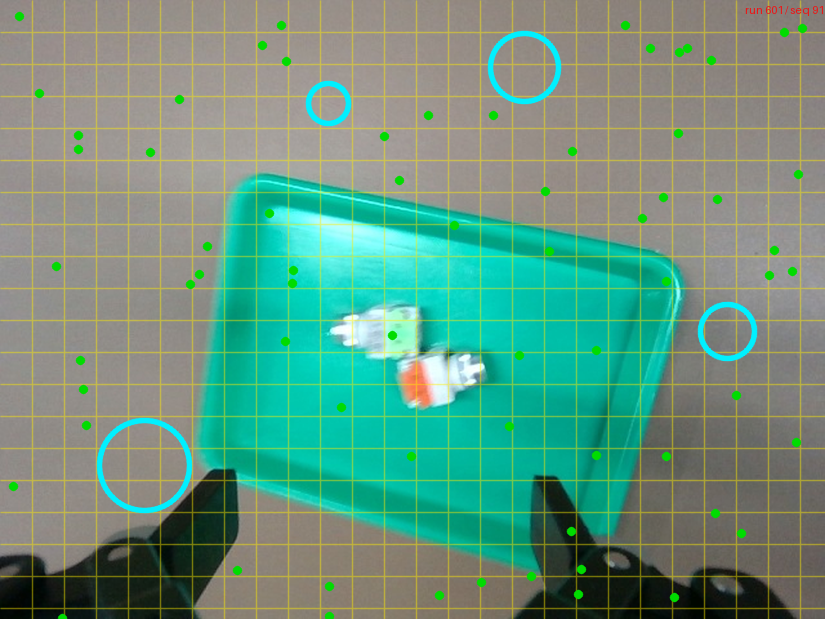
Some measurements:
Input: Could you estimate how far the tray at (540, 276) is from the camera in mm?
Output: around 371 mm
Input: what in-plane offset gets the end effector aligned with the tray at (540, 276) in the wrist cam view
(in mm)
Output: 102 mm right, then 72 mm up
